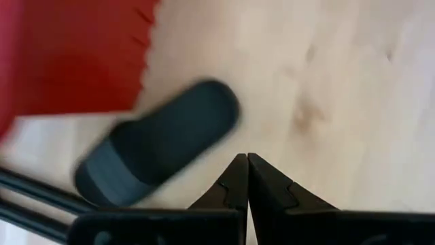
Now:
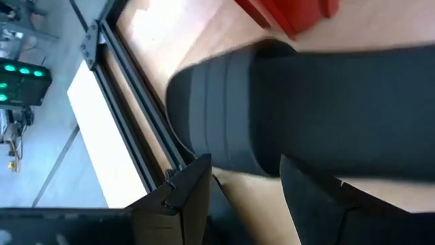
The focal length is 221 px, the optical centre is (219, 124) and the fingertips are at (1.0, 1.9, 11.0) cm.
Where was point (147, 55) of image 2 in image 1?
[35, 169]
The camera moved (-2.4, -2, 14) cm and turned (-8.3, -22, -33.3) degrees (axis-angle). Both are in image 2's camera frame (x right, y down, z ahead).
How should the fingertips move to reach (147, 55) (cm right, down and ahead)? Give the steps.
Same point in image 1: (35, 169)
Lens distortion: small, but the point shifts too little to triangulate reliably
Depth ≈ 30.2 cm
Right of the camera = (x - centre x) * depth / focal length = (147 - 219) * 30.2 / 221 = -9.8 cm
Down from the camera = (y - centre y) * depth / focal length = (55 - 124) * 30.2 / 221 = -9.4 cm
From the fingertips = (right, down, depth) - fingertips = (-9.8, -9.4, 30.2) - (1.0, 1.9, 11.0) = (-10.8, -11.3, 19.2) cm
Between the fingers? no
